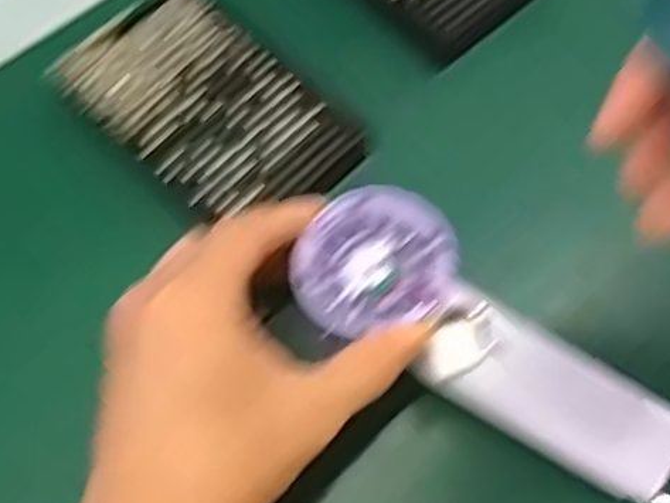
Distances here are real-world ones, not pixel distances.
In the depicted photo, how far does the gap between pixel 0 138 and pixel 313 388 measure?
322mm

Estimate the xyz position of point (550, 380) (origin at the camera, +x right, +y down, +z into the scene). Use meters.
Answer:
(0.090, 0.054, 0.369)

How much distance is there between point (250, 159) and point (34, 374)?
209mm

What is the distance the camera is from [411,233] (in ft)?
1.256

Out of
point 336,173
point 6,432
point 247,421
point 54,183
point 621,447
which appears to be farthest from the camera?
point 54,183

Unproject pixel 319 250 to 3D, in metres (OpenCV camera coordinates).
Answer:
(-0.006, -0.001, 0.379)

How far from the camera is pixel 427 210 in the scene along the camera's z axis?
1.249 feet

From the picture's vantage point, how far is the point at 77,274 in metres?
0.574

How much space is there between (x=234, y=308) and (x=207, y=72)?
18.0cm

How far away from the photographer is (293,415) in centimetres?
32.1

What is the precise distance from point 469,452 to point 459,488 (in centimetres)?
1.7

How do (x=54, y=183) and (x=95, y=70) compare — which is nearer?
(x=95, y=70)

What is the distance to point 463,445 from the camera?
0.409 m

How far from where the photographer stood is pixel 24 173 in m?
0.563

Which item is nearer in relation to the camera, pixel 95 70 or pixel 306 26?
pixel 95 70

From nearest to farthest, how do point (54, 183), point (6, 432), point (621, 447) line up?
point (621, 447), point (6, 432), point (54, 183)

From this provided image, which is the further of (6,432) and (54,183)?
(54,183)

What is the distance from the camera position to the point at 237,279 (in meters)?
0.328

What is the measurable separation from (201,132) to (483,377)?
185mm

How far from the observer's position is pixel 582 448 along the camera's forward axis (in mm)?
362

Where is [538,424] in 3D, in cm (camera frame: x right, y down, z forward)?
(8.4, 7.2, 36.6)

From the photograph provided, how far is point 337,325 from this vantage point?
1.198 ft

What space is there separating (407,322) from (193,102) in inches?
6.85
